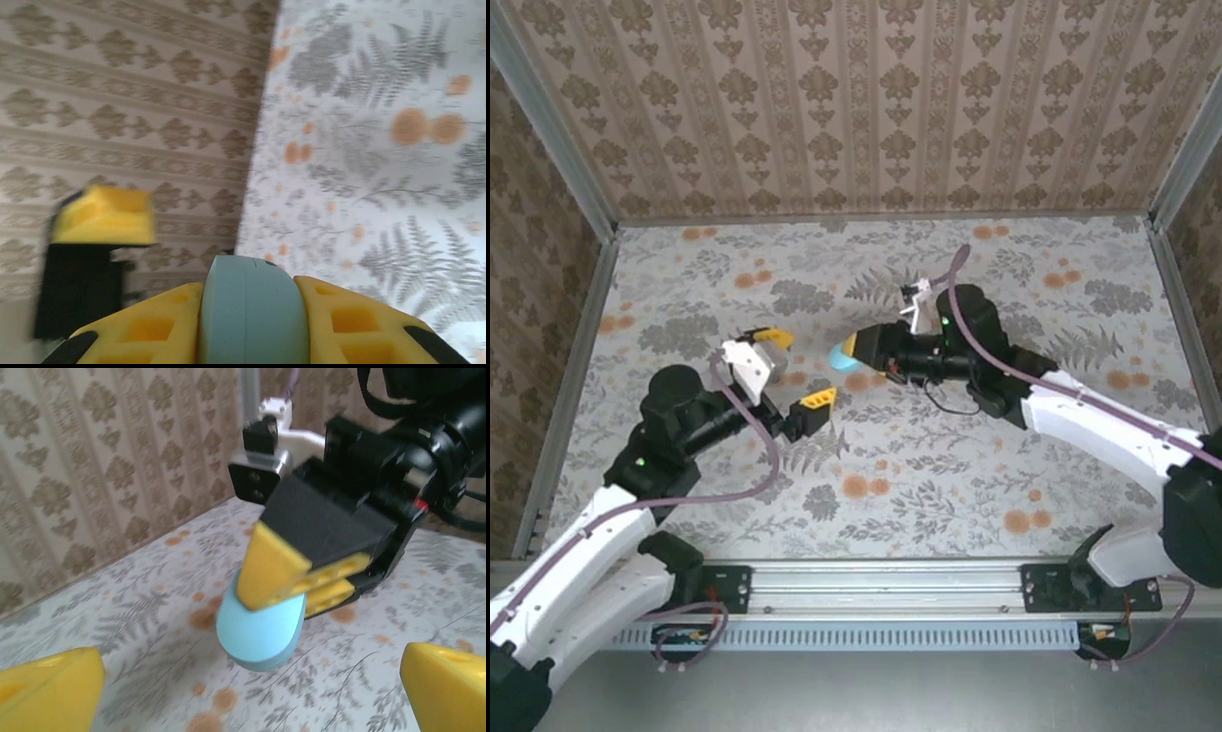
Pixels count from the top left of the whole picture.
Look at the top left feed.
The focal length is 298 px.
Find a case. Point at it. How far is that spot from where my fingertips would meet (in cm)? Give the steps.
Where the fingertips would meet: at (249, 294), depth ≈ 9.3 cm
Case: at (254, 310), depth ≈ 6.9 cm
Forward = object depth − fingertip depth = 6.9 − 9.3 = -2.4 cm
Right of the fingertips ≈ 0.1 cm
Down from the fingertips ≈ -0.5 cm
Total distance = √(forward² + right² + down²) = √((-2.4)² + 0.1² + (-0.5)²) = 2.5 cm
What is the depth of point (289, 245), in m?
0.480
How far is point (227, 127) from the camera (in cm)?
68.4
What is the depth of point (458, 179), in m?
0.257
